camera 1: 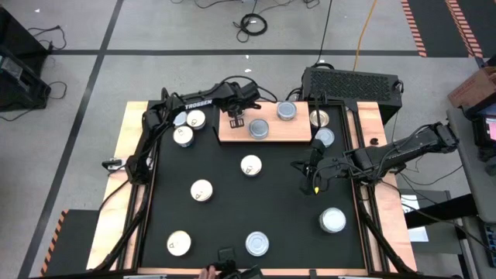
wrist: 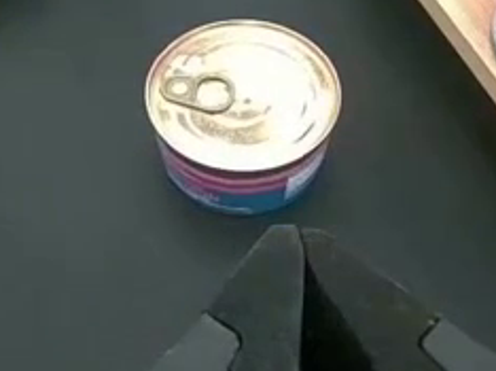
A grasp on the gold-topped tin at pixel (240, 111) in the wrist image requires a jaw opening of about 8.1 centimetres.
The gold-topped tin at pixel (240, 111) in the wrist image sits 29.7 centimetres from the camera.
